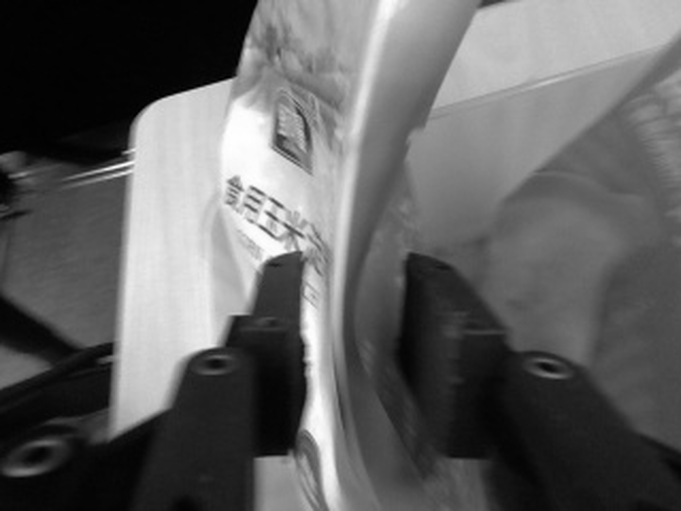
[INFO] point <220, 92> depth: 31.2 cm
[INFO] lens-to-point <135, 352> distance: 25.0 cm
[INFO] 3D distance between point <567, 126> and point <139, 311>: 23.1 cm
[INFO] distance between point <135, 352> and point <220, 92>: 18.0 cm
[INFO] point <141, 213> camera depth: 28.5 cm
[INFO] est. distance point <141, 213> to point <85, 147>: 104.4 cm
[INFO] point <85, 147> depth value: 114.7 cm
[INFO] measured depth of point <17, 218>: 112.7 cm
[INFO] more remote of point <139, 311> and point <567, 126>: point <139, 311>
